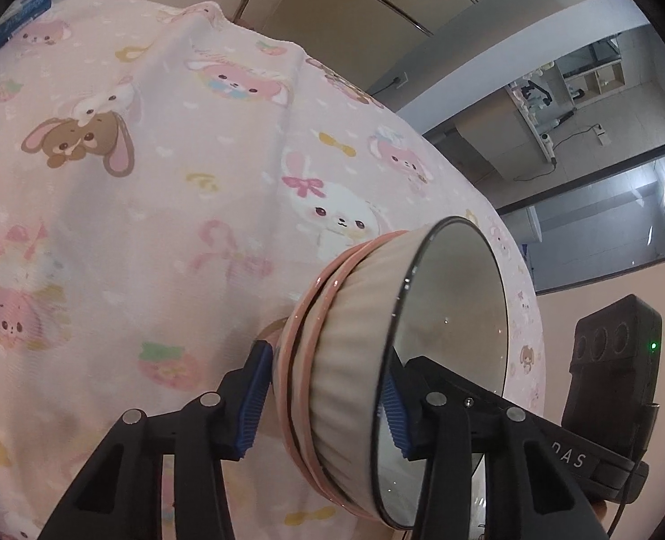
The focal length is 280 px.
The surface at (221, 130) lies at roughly 14.8 centimeters from the camera.
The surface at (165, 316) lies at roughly 10.9 centimeters from the camera.
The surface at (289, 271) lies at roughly 15.4 centimeters from the camera.
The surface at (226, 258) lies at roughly 13.3 centimeters from the camera.
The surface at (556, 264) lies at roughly 273.3 centimeters from the camera.
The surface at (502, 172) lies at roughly 158.2 centimeters from the camera.
